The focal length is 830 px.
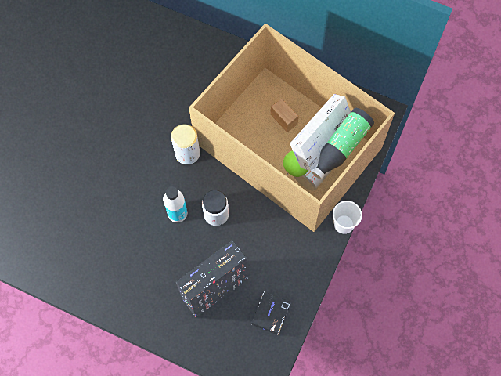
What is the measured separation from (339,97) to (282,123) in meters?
0.211

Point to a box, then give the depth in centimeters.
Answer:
(319, 131), 202.5 centimeters

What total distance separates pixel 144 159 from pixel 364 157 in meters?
0.585

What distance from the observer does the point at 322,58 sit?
2.429 meters

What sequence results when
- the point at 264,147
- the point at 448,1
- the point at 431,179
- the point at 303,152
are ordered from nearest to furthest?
the point at 303,152 → the point at 264,147 → the point at 431,179 → the point at 448,1

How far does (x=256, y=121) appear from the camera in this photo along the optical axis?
2.249 m

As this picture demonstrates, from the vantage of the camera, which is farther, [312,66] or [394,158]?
[394,158]

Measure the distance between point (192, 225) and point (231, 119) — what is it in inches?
12.36

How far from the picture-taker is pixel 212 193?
206.6cm

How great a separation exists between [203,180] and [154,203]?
0.461 ft

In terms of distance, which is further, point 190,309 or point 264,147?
point 264,147

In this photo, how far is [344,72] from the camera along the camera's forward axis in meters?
2.447

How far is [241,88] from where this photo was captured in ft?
7.382

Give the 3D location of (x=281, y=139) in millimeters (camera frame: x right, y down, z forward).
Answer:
(83, -129, 2230)

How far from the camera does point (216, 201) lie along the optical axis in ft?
6.757

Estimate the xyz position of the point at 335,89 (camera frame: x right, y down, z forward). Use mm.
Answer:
(216, -250, 2117)

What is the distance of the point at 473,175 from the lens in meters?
2.980

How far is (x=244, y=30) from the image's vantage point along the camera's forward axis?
248.5cm
